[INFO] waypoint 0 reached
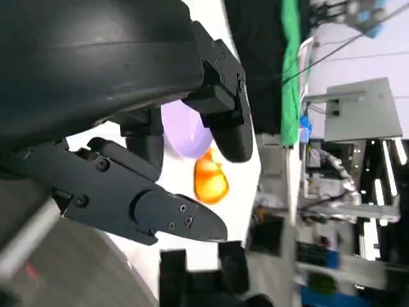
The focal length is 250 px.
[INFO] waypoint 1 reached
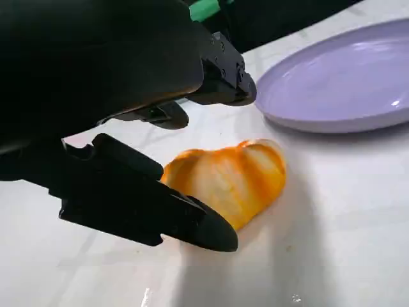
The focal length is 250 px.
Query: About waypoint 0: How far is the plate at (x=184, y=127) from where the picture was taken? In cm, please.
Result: 41 cm
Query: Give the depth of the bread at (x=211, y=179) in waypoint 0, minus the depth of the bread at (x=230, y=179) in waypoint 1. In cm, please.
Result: 28 cm
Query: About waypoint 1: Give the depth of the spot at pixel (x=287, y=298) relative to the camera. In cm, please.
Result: 13 cm
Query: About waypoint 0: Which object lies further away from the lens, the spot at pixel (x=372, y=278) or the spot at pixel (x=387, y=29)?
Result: the spot at pixel (x=372, y=278)
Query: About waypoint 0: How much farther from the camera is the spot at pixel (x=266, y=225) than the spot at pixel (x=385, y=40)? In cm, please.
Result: 64 cm
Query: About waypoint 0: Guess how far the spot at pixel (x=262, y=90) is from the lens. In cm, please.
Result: 98 cm
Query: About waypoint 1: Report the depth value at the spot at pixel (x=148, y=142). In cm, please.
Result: 38 cm
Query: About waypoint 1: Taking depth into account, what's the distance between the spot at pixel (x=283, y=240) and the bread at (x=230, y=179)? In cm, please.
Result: 5 cm
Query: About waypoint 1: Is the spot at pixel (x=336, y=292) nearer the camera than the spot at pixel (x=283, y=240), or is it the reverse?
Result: the spot at pixel (x=336, y=292)
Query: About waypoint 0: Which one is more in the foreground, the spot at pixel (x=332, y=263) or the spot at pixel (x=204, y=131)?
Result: the spot at pixel (x=204, y=131)
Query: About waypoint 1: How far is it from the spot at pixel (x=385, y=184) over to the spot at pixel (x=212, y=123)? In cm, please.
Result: 22 cm
